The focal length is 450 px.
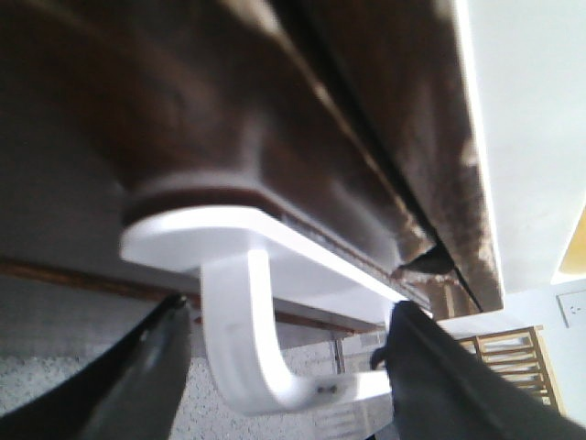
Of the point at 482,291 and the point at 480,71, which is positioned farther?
the point at 482,291

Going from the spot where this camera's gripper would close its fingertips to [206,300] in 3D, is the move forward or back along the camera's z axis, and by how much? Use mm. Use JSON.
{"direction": "back", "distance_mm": 23}

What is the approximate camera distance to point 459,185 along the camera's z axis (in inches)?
3.69

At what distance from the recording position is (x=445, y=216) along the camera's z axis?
0.109 meters

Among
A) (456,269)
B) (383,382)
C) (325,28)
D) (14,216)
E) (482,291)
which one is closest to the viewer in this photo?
(325,28)

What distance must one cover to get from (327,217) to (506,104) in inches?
1.58

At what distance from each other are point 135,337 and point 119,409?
0.059ft

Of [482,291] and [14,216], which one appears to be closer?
[14,216]

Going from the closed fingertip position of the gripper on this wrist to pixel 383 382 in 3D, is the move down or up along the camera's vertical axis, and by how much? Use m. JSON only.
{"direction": "down", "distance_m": 0.020}

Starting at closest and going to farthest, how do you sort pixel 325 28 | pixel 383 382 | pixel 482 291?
pixel 325 28
pixel 383 382
pixel 482 291

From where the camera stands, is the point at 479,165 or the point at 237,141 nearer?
the point at 237,141

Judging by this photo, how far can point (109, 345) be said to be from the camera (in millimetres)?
179

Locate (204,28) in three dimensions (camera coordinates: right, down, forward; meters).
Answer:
(-0.009, -0.018, 0.046)

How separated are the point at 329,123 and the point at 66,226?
0.050 meters

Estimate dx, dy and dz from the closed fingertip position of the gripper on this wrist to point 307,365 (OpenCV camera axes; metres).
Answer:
(0.016, 0.153, 0.400)

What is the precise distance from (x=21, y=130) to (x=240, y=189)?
0.033 m

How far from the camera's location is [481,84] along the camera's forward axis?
6.8cm

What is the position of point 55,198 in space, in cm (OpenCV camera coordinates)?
(-3.7, 0.0, 7.0)

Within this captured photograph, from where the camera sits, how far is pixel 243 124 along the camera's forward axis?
61 mm

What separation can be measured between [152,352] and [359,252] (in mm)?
60

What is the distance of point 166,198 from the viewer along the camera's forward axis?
0.075 m

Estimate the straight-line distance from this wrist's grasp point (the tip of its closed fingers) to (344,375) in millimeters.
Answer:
19

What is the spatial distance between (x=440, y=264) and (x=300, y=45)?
12.8cm

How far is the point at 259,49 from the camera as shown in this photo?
5.0 cm

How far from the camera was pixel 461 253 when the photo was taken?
0.141 m

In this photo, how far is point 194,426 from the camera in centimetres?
32.0

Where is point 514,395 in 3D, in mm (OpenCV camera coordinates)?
(36, 31, 74)
